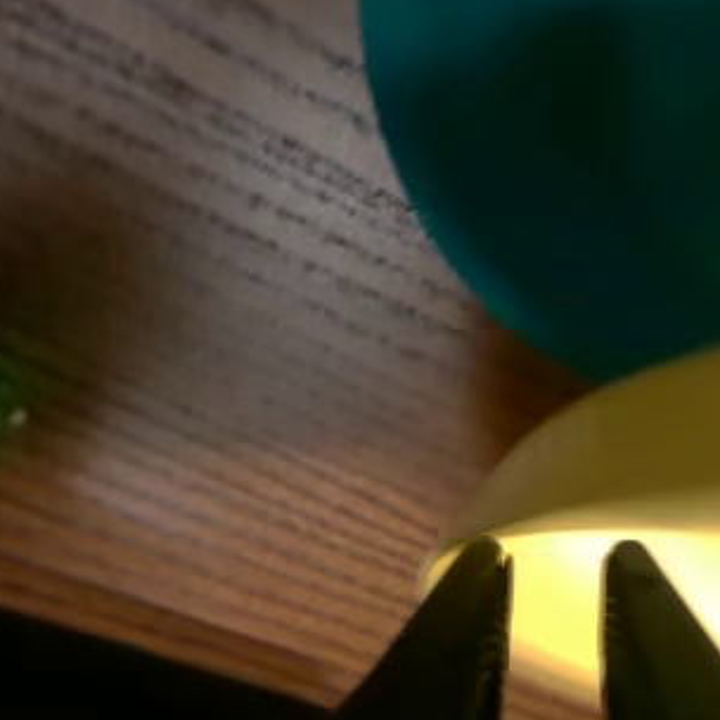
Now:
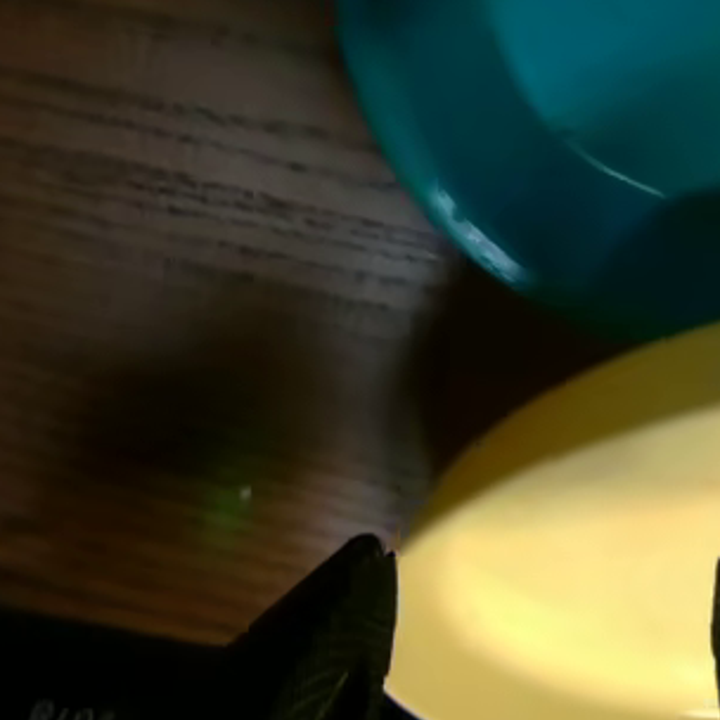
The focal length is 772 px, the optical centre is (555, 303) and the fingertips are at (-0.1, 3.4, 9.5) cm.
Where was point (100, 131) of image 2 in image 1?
out of view
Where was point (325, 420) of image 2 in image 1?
[151, 352]
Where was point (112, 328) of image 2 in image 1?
out of view
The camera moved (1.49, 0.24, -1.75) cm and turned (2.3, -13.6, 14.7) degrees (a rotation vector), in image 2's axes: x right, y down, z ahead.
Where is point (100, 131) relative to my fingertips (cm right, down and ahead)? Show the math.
Same point in image 1: out of view, so can't triangulate
Depth ≈ 10.4 cm
Right of the camera = (x - centre x) · depth / focal length = (100 - 555) · 10.4 / 772 = -6.1 cm
Down from the camera = (y - centre y) · depth / focal length = (131 - 303) · 10.4 / 772 = -2.3 cm
Offset = (right, down, depth) - fingertips = (-6.1, -2.3, 10.4) - (-0.1, 3.4, 9.5) = (-6.0, -5.7, 0.9) cm
If I closed now, would that point be between the fingertips? no
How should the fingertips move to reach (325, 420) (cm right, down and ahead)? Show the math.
Same point in image 1: (151, 352)
Lens distortion: small
Without the rotation = (151, 352) rotated by (-2.3, 13.6, -14.7) degrees = (385, 448)
Disparity in x = 385 - 325 = 60 px
Pixels from centre = 385 - 555 = -170 px
Depth = (focal length · move right - pixels from centre · move ahead) / disparity = (772 · 1.49 - (-170) · (-1.75)) / 60 = (1150.28 - 297.5) / 60 = 852.78 / 60 = 14.2 cm
Right of the camera = (x - centre x) · depth / focal length = (325 - 555) · 14.2 / 772 = -4.2 cm
Down from the camera = (y - centre y) · depth / focal length = (420 - 303) · 14.2 / 772 = 2.2 cm
Offset = (right, down, depth) - fingertips = (-4.2, 2.2, 14.2) - (-0.1, 3.4, 9.5) = (-4.1, -1.2, 4.7) cm
If I closed now, would that point be between the fingertips? no
